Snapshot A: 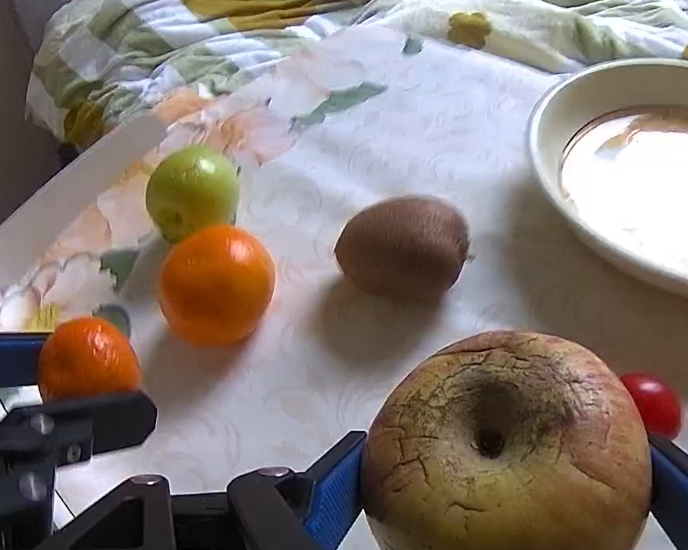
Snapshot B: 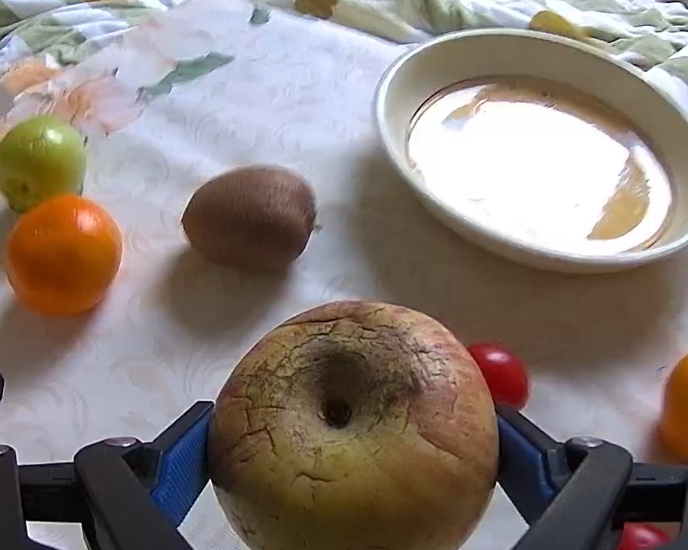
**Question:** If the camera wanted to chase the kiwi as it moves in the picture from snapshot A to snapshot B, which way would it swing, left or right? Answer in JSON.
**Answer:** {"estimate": "left"}

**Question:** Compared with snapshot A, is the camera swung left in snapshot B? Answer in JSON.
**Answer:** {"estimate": "no"}

